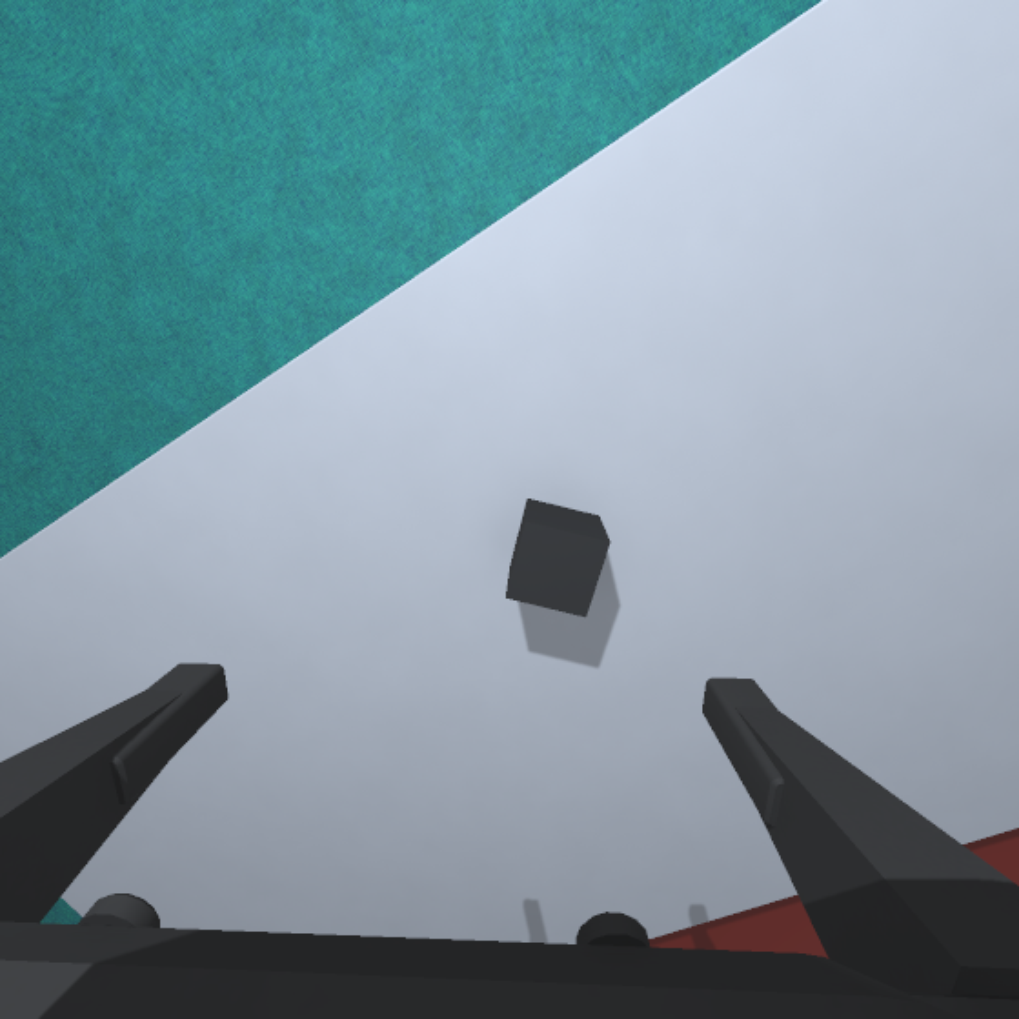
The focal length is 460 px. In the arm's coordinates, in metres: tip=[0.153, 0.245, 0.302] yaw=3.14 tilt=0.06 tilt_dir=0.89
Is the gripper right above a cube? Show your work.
Cube: pixel (557, 557)
Going straight down, the gripper lands at: (516, 461)
Error right in the image: about 0.028 m
Error up in the image: about -0.047 m
Image right, in the arm's axes = (cos(yaw), sin(yaw)) = (cos(3.14), sin(3.14)) = (-1.000, 0.002)
Image up, in the arm's axes = (-sin(yaw), cos(yaw)) = (-0.002, -1.000)
Move = error right * image right + error up * image up = 0.028 * (-1.000, 0.002) + (-0.047) * (-0.002, -1.000) = (-0.028, 0.047) m
Target = tip + move = (0.153, 0.245) + (-0.028, 0.047) = (0.125, 0.292) m
Length of the move = sqrt((-0.028)^2 + 0.047^2) = 0.055 m
Lined up (within 0.02 m)? 0.055 >= 0.02, so no
